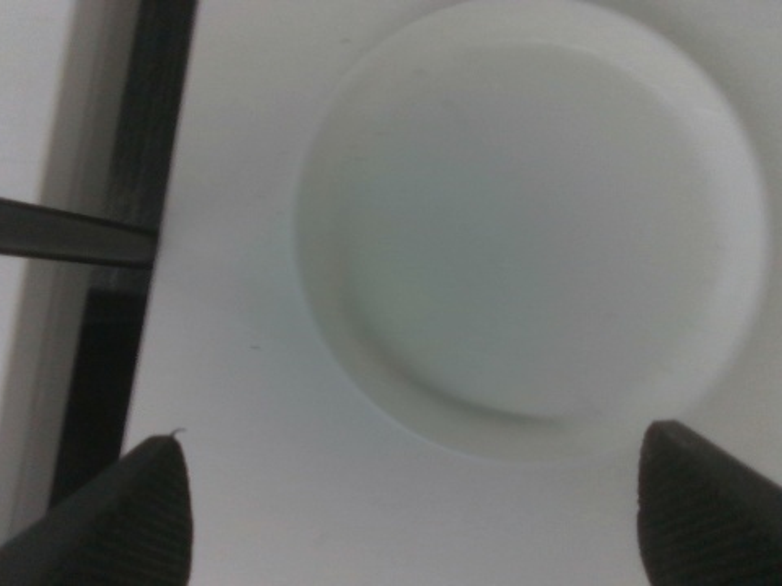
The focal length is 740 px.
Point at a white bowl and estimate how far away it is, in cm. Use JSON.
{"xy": [528, 228], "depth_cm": 30.2}
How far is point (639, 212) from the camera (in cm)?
29.9
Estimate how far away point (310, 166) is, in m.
0.306
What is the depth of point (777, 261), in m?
0.295
